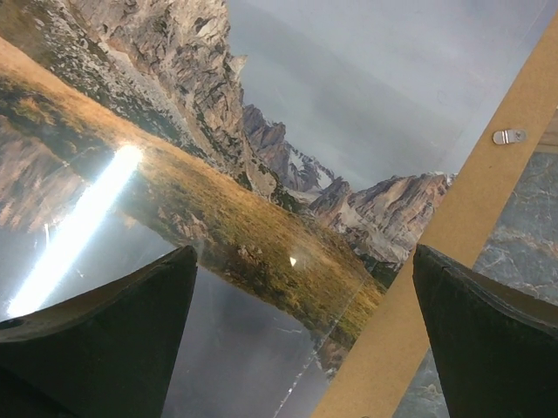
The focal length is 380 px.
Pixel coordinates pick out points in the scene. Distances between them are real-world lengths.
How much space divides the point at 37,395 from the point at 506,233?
263 millimetres

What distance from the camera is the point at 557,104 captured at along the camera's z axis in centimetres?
21.4

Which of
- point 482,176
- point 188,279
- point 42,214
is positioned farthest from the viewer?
point 482,176

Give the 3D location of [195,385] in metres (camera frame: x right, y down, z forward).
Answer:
(-0.043, 0.091, 0.197)

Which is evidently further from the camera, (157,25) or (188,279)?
(157,25)

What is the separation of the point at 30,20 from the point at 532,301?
23.7 cm

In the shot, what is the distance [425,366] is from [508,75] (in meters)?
0.185

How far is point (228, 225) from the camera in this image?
0.200 meters

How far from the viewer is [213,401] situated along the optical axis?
0.198m

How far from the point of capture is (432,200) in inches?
8.16

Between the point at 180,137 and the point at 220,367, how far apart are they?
121mm

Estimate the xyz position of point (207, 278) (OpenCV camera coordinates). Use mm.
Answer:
(-37, 36, 199)

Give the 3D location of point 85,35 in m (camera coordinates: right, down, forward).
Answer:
(-0.096, -0.086, 0.193)

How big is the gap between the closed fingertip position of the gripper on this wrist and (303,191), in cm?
6.0

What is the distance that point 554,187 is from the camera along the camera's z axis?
249 millimetres

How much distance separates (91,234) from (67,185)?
0.088ft

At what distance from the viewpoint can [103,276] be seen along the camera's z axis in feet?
0.633

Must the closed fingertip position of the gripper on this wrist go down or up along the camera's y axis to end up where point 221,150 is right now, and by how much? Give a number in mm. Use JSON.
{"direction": "up", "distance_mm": 48}

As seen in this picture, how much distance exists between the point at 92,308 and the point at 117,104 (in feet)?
0.445

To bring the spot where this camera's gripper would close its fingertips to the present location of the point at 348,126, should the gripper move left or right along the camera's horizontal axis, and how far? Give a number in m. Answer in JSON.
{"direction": "right", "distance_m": 0.028}

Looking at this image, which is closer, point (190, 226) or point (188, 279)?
point (188, 279)

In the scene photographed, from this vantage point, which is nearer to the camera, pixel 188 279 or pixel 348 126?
pixel 188 279

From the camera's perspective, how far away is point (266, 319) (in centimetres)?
20.0

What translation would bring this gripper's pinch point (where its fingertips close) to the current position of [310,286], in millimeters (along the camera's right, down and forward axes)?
(8, 24, 53)

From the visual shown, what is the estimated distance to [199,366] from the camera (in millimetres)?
197

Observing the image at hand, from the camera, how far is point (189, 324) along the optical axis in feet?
0.646

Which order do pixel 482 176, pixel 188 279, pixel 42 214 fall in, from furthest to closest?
pixel 482 176
pixel 42 214
pixel 188 279
